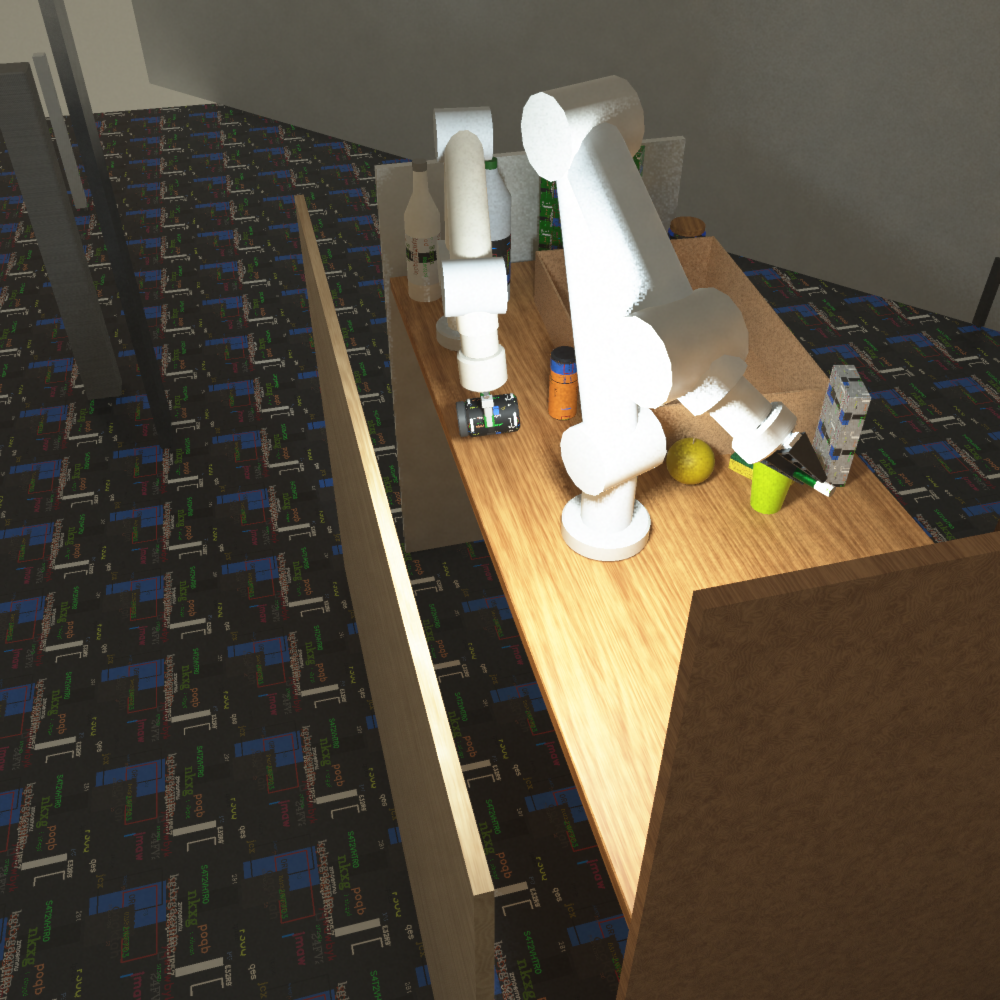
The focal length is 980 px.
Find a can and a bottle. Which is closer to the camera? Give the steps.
Can: pixel (563, 384), depth ≈ 177.8 cm
Bottle: pixel (422, 238), depth ≈ 207.3 cm
Depths: 177.8 < 207.3
Answer: can
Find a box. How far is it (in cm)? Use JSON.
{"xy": [841, 422], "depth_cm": 160.6}
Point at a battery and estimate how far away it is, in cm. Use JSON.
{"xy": [814, 483], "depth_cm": 115.4}
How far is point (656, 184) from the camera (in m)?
2.304
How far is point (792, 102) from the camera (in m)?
3.796
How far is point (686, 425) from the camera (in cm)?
169.9
